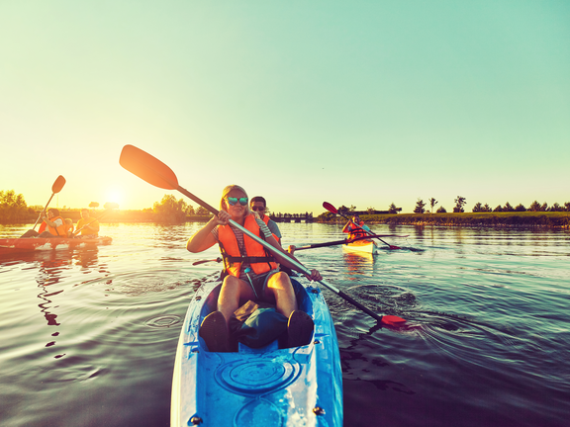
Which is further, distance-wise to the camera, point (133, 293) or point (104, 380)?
point (133, 293)

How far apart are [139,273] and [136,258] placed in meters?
3.21

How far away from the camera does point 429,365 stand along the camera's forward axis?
3270 mm

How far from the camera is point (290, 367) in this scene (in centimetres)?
212

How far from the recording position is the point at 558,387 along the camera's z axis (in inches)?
115

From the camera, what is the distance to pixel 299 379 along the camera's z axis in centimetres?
201

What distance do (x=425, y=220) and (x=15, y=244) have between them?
187ft

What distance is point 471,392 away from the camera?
2795 mm

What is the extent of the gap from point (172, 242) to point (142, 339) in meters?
14.4

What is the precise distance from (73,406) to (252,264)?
7.22 feet

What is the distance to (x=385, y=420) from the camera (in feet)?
7.67

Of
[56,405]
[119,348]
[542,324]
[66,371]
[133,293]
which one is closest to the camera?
[56,405]

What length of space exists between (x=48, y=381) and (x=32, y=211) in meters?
64.4

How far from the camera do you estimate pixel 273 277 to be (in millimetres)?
3334

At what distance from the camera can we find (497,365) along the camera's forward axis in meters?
3.32

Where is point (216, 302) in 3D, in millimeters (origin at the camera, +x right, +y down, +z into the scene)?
(-849, 1092, 3436)

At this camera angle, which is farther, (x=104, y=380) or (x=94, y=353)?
(x=94, y=353)

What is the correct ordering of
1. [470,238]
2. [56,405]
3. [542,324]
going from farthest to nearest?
[470,238]
[542,324]
[56,405]

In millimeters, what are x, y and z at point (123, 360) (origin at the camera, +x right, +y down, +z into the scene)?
(-1833, 1662, 3095)

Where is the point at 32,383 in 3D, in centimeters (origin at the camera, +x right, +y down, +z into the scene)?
(-247, 166, 260)

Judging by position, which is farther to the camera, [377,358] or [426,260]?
[426,260]

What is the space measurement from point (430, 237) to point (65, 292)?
22997mm

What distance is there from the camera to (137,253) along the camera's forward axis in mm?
12009
